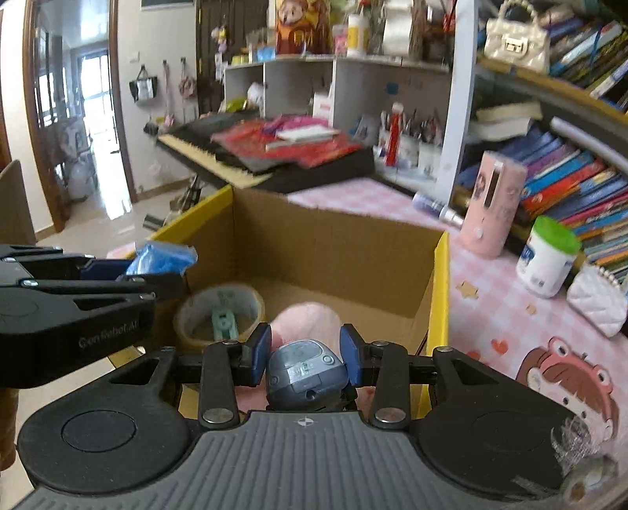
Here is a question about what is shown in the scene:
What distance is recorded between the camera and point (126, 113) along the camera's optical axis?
74.16 inches

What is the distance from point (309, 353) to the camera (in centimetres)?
11.4

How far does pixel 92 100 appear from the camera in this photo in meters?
2.25

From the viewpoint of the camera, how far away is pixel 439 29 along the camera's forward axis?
1.516 ft

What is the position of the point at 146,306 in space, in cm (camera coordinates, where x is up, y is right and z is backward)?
(-2.0, -6.8, -11.3)

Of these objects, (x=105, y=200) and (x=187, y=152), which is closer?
(x=187, y=152)

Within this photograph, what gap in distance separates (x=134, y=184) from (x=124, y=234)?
0.62 m

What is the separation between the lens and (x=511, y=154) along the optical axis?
0.46 meters

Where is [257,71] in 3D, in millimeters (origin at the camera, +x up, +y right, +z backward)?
(933, -228, -1214)

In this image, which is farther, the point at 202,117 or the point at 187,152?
the point at 202,117

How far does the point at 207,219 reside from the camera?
291mm

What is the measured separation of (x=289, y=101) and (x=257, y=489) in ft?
4.13

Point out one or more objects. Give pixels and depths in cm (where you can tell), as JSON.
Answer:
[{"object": "green lid", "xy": [557, 235]}, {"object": "pink cylinder", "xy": [492, 204], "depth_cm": 38.4}, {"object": "tape roll", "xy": [220, 314], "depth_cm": 29.7}, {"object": "small grey-blue gadget", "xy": [306, 372], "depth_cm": 10.7}]

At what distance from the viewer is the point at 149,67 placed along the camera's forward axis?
1792mm

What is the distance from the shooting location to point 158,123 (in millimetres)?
2076

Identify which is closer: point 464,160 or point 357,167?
point 464,160

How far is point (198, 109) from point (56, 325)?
271.8 centimetres

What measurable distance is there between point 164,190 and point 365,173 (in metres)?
2.29
